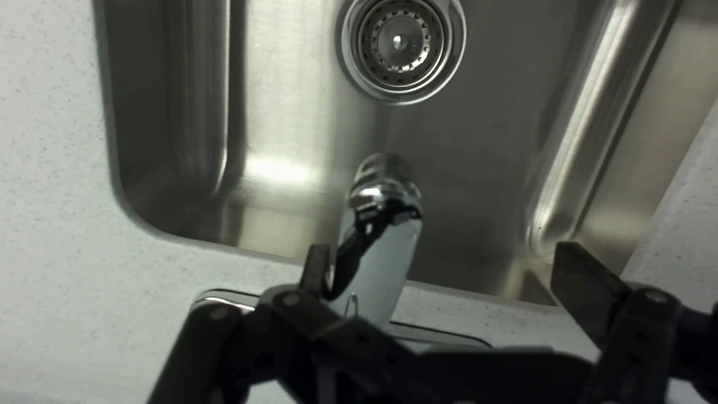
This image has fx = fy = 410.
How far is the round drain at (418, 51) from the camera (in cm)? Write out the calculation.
True size ≈ 11.6 cm
Endpoints: (341, 51), (462, 51)
Apparent size = 462 - 341 = 121 px
Distance from the camera = focal length · true size / apparent size = 410 · 11.6 / 121 = 39.3 cm
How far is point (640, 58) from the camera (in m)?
0.341
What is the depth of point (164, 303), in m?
0.347
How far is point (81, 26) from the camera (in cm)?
25.6
